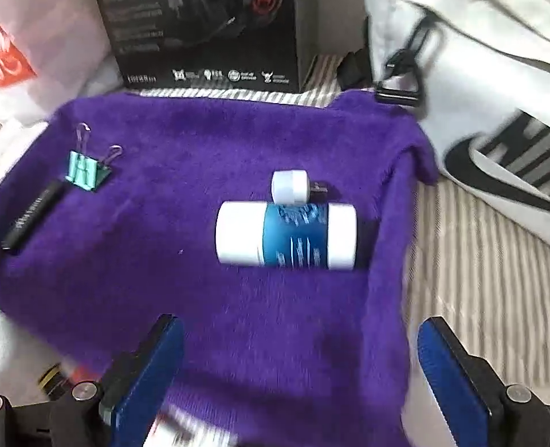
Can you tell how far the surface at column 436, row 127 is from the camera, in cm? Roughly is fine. 21cm
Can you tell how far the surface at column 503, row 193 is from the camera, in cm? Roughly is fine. 19cm
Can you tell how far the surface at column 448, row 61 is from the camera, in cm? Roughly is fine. 17cm
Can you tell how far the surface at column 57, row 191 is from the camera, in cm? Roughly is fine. 27cm
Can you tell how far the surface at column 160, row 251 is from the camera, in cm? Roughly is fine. 23cm
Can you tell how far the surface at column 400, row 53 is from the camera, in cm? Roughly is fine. 18cm
